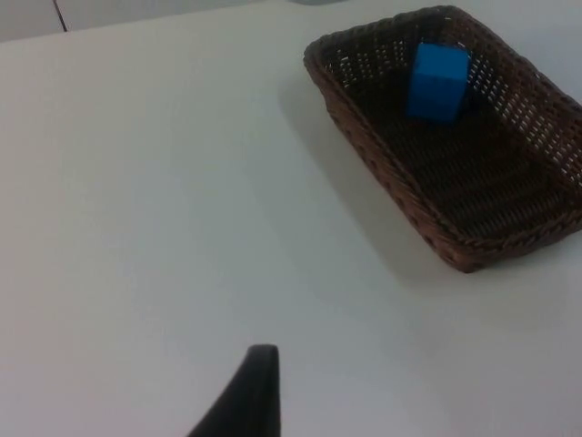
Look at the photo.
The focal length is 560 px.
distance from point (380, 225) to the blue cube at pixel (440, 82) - 14.8 centimeters.
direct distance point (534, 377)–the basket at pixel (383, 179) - 20.6 centimeters.
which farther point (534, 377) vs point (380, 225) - Point (380, 225).
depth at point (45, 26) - 68.2 centimeters.
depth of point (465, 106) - 57.8 centimeters.
